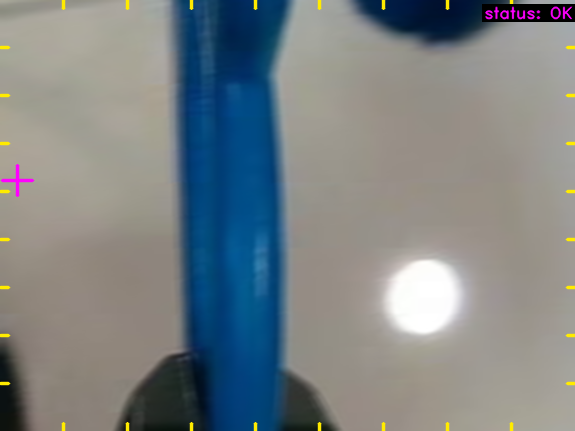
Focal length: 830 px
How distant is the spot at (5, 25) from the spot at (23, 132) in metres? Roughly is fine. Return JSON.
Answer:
{"value_m": 0.09}
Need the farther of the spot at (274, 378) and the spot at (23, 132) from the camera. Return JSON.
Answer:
{"value": "spot at (23, 132)"}
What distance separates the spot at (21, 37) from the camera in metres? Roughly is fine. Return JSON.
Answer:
{"value_m": 0.64}
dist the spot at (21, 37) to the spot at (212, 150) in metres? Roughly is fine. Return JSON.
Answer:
{"value_m": 0.62}
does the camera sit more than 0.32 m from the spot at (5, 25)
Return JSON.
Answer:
{"value": true}
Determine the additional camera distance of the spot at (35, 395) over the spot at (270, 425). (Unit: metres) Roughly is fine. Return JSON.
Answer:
{"value_m": 0.57}
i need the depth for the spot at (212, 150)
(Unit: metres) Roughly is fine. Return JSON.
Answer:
{"value_m": 0.07}
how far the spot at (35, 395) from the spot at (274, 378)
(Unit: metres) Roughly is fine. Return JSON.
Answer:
{"value_m": 0.62}
